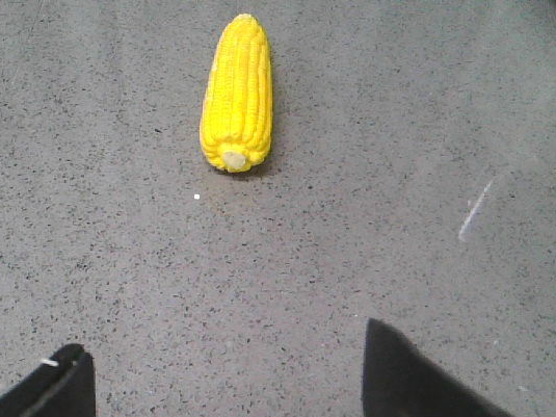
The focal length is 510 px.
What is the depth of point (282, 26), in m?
0.499
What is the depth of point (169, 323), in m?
0.301
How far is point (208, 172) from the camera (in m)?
0.377
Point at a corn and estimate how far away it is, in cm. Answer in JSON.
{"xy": [236, 124], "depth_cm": 34.5}
